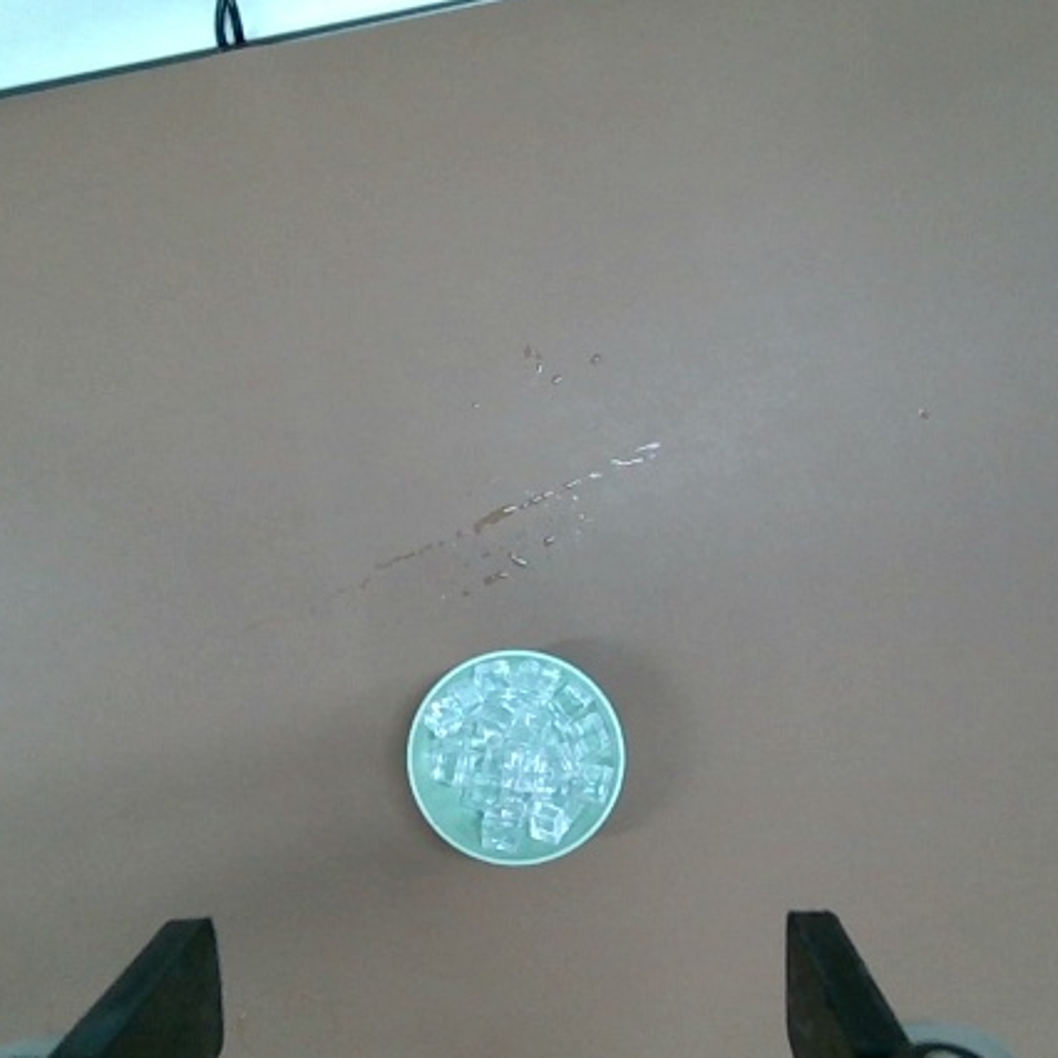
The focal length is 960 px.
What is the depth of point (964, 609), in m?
0.645
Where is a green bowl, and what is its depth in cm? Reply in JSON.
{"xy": [443, 808], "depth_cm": 60.6}
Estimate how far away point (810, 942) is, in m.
0.139
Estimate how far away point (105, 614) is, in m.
0.642
